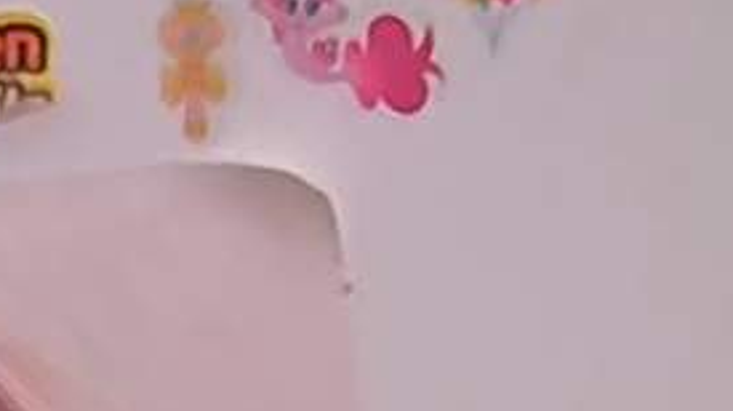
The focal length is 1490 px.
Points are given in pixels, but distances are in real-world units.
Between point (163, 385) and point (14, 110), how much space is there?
0.046m

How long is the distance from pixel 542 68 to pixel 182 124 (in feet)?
0.173

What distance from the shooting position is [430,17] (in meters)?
0.214

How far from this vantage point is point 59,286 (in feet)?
0.707

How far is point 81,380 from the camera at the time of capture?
8.58 inches

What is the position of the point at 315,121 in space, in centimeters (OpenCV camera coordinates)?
(-0.7, -1.2, 21.5)

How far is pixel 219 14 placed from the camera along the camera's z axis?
0.697ft

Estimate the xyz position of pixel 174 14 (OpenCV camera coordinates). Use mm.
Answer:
(-27, -27, 212)

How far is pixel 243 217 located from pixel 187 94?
19 mm

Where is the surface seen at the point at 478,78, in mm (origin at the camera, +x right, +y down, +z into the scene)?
(16, -18, 217)

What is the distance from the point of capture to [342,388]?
219mm

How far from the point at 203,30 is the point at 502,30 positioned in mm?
43

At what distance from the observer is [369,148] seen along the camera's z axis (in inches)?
8.51

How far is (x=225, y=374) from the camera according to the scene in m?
0.219

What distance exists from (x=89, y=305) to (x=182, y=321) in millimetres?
14

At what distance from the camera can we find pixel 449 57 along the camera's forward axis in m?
0.216

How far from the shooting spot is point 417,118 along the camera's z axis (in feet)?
0.711
